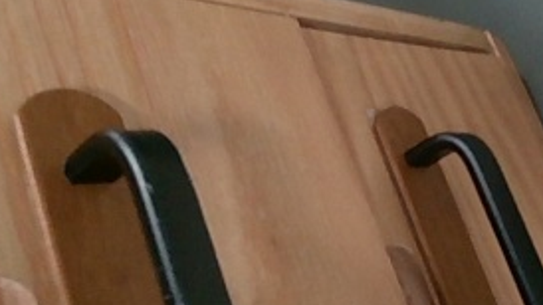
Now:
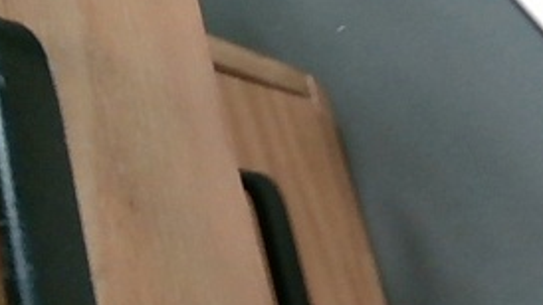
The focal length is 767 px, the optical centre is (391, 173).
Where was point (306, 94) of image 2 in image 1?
[488, 50]
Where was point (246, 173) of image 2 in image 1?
[450, 134]
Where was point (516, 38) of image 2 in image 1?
out of view
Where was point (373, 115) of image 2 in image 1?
out of view
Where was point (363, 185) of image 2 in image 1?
out of view
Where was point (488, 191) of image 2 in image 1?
out of view
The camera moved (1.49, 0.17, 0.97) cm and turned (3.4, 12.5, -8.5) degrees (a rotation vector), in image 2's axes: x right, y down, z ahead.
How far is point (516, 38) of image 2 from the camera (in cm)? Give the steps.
In image 1: out of view, so can't triangulate
Estimated depth ≈ 38.1 cm
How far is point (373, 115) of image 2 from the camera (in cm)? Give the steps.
In image 1: out of view, so can't triangulate
Estimated depth ≈ 41.2 cm
